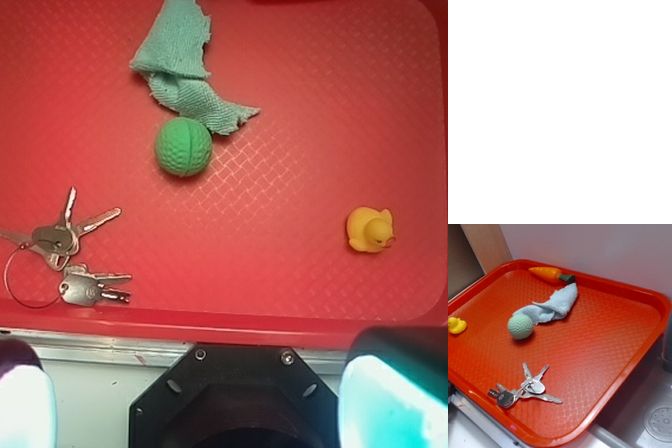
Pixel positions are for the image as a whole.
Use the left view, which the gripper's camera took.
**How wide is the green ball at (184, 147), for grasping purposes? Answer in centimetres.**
4.3cm

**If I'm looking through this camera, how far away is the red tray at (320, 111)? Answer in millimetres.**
309mm

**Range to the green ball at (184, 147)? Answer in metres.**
0.283m

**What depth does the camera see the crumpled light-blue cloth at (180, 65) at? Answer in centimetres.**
30.1cm

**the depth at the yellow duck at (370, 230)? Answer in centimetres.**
28.5cm

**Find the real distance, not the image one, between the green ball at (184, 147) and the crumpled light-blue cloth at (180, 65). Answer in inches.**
2.8in

